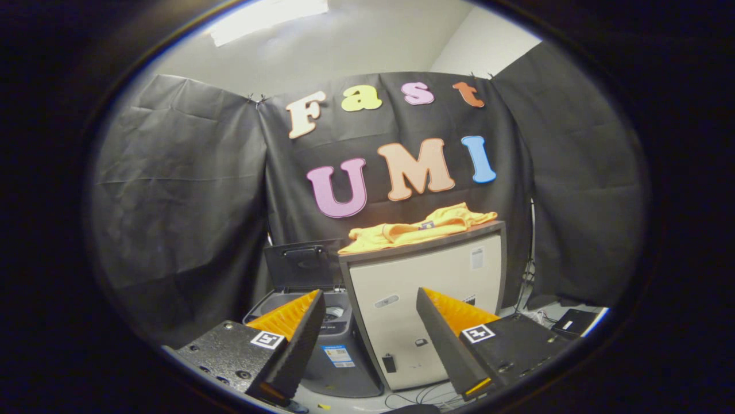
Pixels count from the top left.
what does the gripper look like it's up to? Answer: it's hard to say for sure, but it may be about to handle the orange cloth, as its jaws are open and empty.
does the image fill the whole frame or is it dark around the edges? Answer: it's dark around the edges, with a round fisheye view in the middle.
What's the distance between the point at <261, 164> and the pale cabinet at <405, 322> in m? Answer: Close to 1.009 metres.
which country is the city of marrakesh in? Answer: morocco
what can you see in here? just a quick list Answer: colourful letters, black curtains, pale cabinet, orange cloth, dark machine with its lid up, gripper jaws, cables
Give me the depth of the pale cabinet at <405, 322>. (Unit: m) Answer: Depth: 0.392 metres.
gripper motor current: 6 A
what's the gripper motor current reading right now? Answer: the gripper motor current is 6 A.
